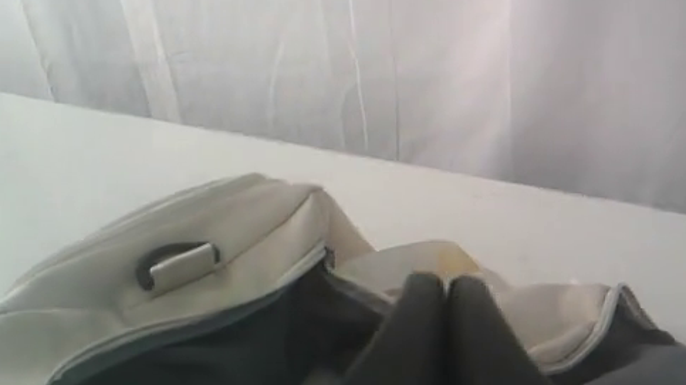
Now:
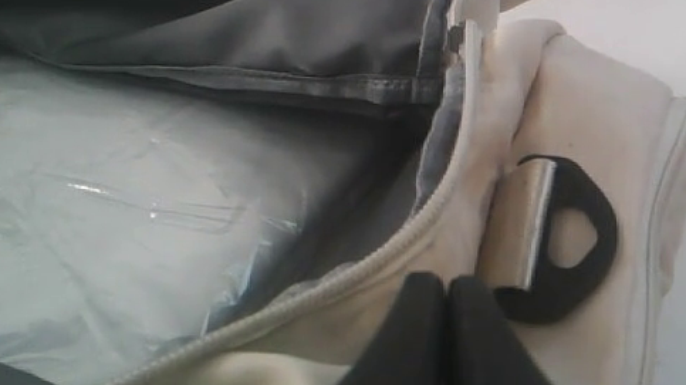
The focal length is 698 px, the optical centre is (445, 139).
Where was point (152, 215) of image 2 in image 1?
out of view
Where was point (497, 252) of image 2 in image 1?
out of view
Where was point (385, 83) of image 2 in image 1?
out of view
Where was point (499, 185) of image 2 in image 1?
out of view
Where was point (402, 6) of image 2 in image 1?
out of view
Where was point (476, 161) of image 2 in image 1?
out of view
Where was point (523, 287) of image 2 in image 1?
out of view
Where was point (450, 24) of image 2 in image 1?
out of view
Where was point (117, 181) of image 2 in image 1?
out of view
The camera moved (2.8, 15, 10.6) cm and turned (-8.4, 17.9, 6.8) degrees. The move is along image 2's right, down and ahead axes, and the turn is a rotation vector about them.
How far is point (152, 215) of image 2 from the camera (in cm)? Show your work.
Same point in image 1: out of view, so can't triangulate
Depth ≈ 25.7 cm
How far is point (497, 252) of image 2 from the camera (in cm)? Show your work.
Same point in image 1: out of view, so can't triangulate
Depth ≈ 17.7 cm
